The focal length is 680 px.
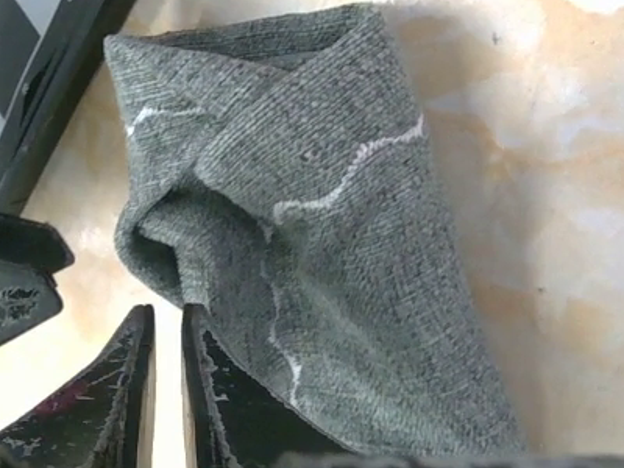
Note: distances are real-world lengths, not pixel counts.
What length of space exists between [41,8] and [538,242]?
140 millimetres

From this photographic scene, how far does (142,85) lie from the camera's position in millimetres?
151

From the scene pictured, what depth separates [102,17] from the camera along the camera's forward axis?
0.170 metres

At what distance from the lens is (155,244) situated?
0.530ft

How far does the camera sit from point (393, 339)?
14.3cm

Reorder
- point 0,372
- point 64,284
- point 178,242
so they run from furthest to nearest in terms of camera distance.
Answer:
point 0,372 → point 64,284 → point 178,242

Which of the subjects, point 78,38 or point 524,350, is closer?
point 524,350

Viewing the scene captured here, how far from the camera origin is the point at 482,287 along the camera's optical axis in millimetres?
151

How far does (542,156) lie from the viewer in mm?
138

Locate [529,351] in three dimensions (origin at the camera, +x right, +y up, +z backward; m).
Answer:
(0.043, -0.024, -0.148)

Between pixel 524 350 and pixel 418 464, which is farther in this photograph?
pixel 524 350

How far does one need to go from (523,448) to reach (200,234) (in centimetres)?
8.1

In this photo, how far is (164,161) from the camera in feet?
0.499

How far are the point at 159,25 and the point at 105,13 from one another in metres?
0.018

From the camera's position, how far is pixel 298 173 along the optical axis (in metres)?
0.136

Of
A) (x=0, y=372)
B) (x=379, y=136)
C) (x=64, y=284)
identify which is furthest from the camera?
(x=0, y=372)

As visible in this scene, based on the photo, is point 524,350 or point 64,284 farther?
point 64,284

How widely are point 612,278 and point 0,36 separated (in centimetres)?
17.3

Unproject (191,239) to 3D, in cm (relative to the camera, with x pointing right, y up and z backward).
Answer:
(-2.8, -0.1, -15.3)

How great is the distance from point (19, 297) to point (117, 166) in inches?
2.66

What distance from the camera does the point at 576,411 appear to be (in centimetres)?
14.6

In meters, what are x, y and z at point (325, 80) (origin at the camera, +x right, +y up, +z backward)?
(0.002, 0.029, -0.131)
